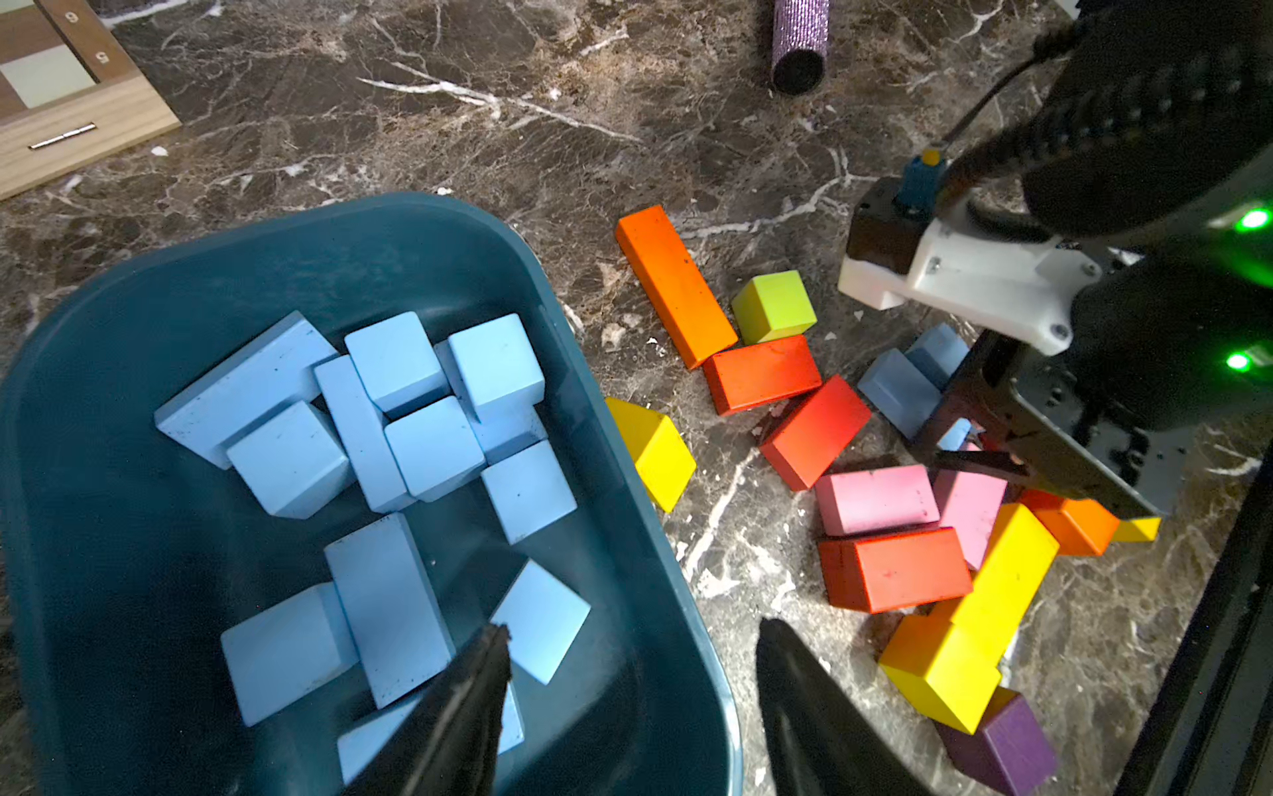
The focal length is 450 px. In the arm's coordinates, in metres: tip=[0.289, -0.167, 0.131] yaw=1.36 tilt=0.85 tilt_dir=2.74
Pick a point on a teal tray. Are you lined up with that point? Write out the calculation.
Teal tray: pixel (137, 343)
Going straight down, the gripper lands at: (581, 606)
Gap right in the picture ≈ -0.161 m
Gap up in the picture ≈ 0.082 m
Picture right, in the arm's axes = (cos(yaw), sin(yaw)) = (cos(1.36), sin(1.36)) = (0.209, 0.978)
Picture up, in the arm's axes = (-sin(yaw), cos(yaw)) = (-0.978, 0.209)
Move = gap right * picture right + gap up * picture up = -0.161 * (0.209, 0.978) + 0.082 * (-0.978, 0.209) = (-0.114, -0.140) m
Target = tip + move = (0.289, -0.167) + (-0.114, -0.140) = (0.175, -0.307) m
Distance to move = sqrt((-0.114)^2 + (-0.140)^2) = 0.181 m
Lined up (within 0.02 m)? 0.181 >= 0.02, so no
